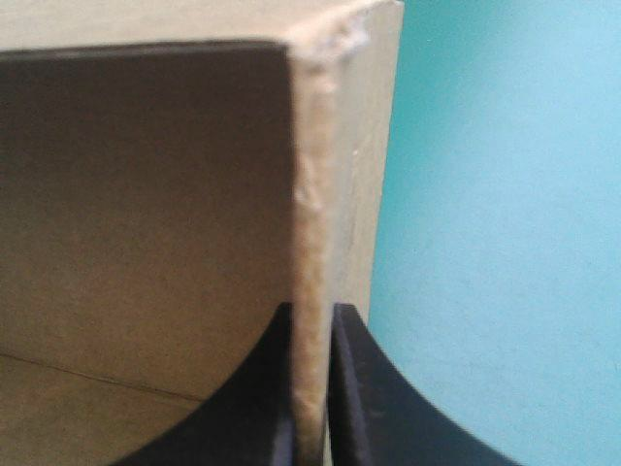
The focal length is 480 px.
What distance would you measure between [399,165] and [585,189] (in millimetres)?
105

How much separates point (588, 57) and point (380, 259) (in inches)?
8.15

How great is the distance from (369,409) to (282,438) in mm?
15

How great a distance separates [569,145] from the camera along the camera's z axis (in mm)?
293

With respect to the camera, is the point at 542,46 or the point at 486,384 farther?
the point at 542,46

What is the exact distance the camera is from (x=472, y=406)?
0.22 m

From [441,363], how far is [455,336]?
0.02 meters

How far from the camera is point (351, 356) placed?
91 millimetres

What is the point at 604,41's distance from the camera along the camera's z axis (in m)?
0.33

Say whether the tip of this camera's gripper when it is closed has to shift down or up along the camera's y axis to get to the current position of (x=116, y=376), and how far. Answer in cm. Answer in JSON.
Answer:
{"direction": "down", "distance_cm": 4.3}

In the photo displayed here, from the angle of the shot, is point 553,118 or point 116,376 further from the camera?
point 553,118

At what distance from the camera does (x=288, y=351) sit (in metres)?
0.09

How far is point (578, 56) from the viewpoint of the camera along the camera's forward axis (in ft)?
1.08

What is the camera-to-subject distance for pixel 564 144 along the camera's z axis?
0.29 metres

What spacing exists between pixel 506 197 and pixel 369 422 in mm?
238

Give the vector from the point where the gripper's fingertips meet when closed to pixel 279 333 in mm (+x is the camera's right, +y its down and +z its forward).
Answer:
(-7, -7, -22)

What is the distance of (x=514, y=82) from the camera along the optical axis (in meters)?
0.32

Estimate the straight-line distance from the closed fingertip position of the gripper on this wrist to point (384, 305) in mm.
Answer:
139

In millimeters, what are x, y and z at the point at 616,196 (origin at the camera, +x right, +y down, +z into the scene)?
(172, -8, 271)

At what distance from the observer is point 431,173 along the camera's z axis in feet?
0.97

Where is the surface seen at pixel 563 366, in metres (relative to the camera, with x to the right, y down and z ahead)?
(0.119, 0.073, 0.227)

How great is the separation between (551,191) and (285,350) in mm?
237

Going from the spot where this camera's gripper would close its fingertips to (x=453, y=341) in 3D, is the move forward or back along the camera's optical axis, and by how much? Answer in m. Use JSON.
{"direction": "forward", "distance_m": 0.118}

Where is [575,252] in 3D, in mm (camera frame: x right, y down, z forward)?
(141, 23, 256)

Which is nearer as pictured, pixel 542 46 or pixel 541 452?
pixel 541 452
